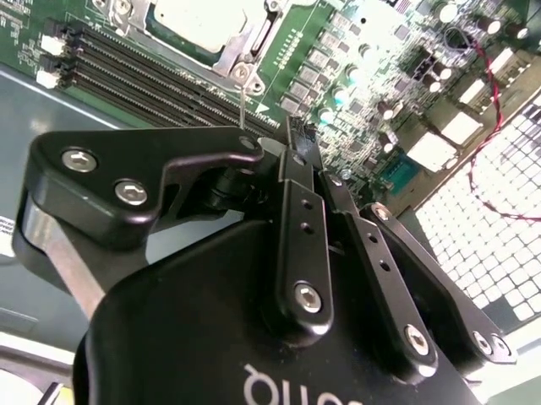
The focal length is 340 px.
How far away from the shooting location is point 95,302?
6.6cm

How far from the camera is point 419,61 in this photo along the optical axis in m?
0.188

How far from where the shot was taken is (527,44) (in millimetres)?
177

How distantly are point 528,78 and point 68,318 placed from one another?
23.8 cm

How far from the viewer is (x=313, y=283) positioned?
7.3 centimetres

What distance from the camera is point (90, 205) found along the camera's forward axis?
0.068m

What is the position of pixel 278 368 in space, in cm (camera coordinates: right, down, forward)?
(0.2, 3.1, 6.1)

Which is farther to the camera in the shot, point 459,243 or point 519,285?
point 459,243

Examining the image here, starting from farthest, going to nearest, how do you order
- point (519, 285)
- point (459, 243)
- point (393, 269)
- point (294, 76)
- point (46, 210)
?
point (294, 76), point (459, 243), point (519, 285), point (393, 269), point (46, 210)

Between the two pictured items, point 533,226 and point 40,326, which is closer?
point 40,326

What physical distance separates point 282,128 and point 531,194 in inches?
4.46

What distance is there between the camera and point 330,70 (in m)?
0.197

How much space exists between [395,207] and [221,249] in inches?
6.89

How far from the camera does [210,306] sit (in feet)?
0.215

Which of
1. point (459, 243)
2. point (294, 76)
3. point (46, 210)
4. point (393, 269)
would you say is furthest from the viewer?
point (294, 76)

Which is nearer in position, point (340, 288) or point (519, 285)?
point (340, 288)

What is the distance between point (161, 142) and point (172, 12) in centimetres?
11.7

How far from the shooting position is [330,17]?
18.0 cm

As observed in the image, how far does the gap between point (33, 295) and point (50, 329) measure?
0.052 feet

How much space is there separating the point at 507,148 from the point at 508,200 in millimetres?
31

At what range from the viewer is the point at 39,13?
0.605 ft

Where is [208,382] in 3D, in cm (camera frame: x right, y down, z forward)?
(-1.0, 2.9, 5.4)

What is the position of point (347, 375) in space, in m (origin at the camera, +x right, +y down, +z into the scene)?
(0.016, 0.035, 0.066)
